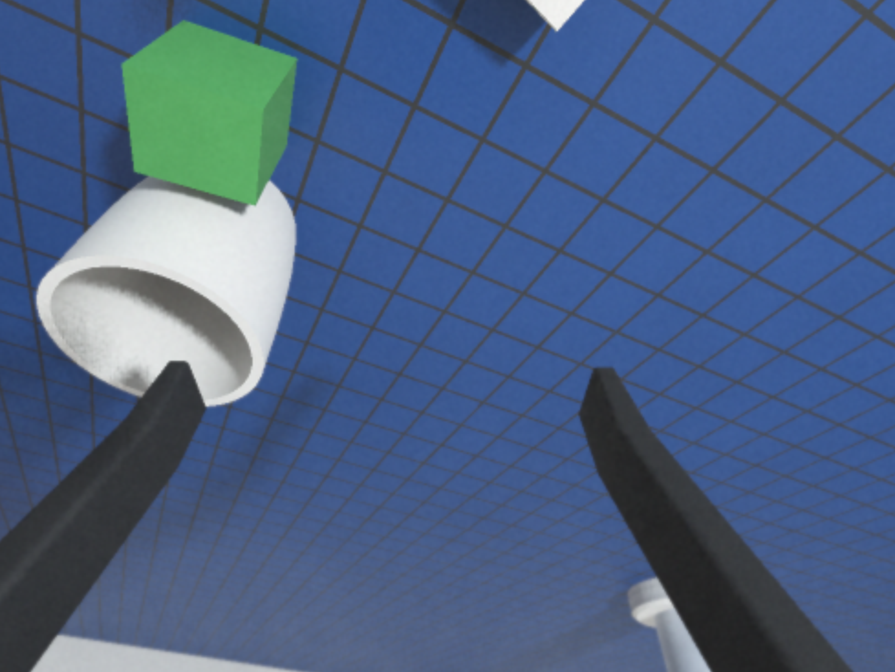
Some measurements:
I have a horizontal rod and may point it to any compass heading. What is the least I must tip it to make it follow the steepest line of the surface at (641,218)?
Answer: 0°.
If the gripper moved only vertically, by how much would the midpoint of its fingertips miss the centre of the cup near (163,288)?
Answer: 7 cm.
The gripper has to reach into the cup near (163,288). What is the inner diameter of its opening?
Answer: 5 cm.
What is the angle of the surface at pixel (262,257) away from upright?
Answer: 2°.
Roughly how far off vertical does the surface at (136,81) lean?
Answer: 89°.
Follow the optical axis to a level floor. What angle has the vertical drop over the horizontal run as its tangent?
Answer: 44°.
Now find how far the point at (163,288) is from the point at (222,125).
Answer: 8 cm.
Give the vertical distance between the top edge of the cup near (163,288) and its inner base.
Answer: 6 cm.
